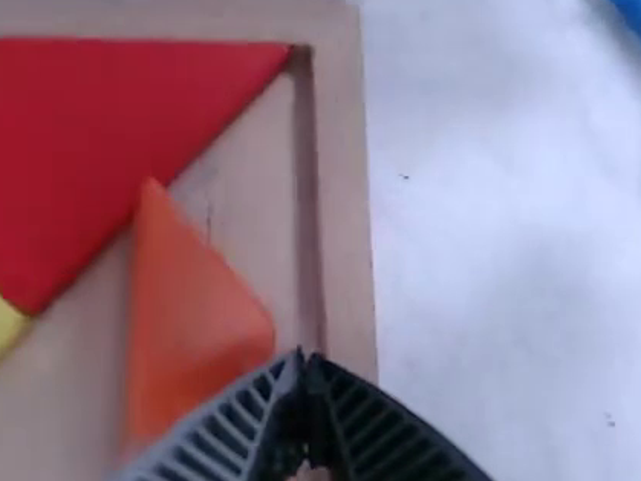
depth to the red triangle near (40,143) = 0.127 m
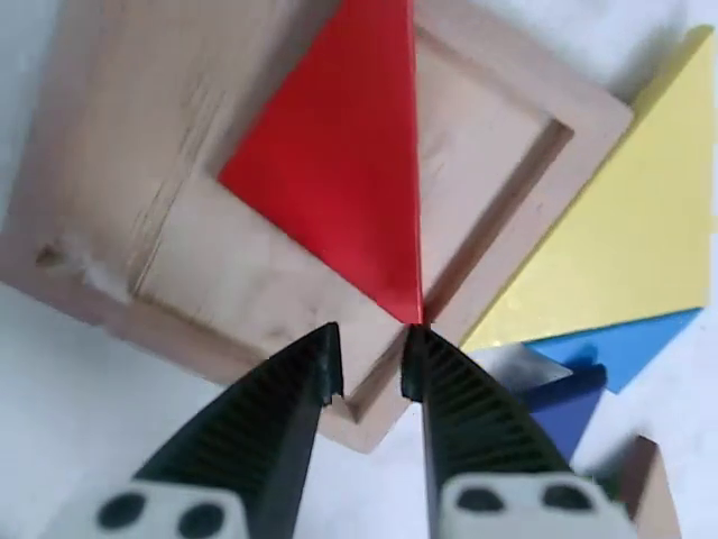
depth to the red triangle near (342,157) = 0.127 m
